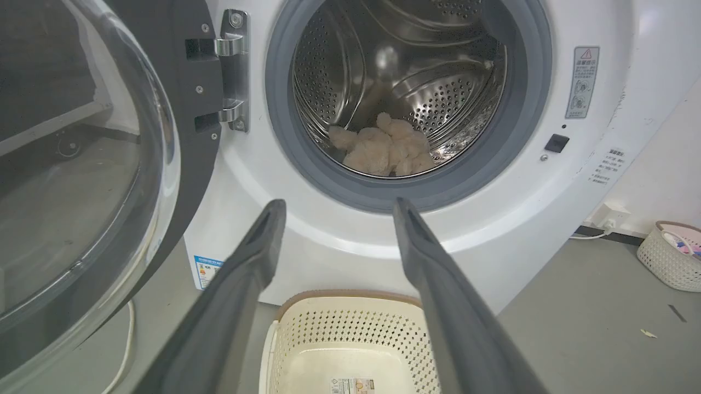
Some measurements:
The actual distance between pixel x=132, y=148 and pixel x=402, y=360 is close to 56.6 cm.
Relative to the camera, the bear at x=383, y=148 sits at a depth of 61.5 cm.
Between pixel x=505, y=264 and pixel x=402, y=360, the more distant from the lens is pixel x=402, y=360.
